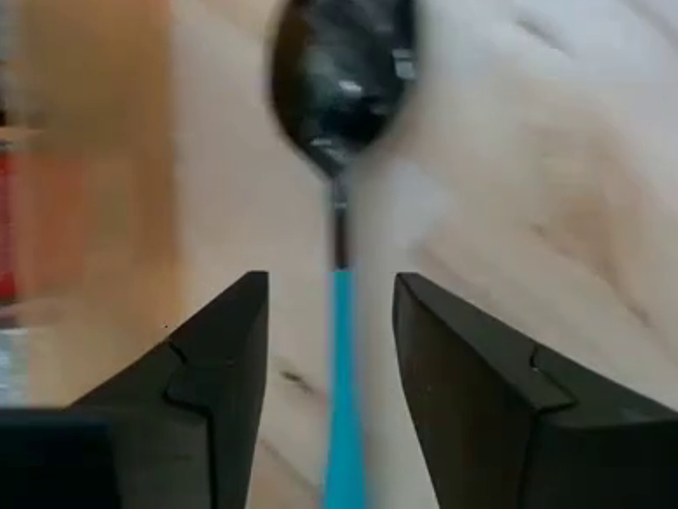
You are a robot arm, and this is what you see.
Can you tell me whether moving the gripper 6 centimetres forward would leave its fingertips short of the blue handle located at [342, 389]? No
In image coordinates, must the blue handle located at [342, 389] move up or down to reach the black bowl located at [347, 47]? Up
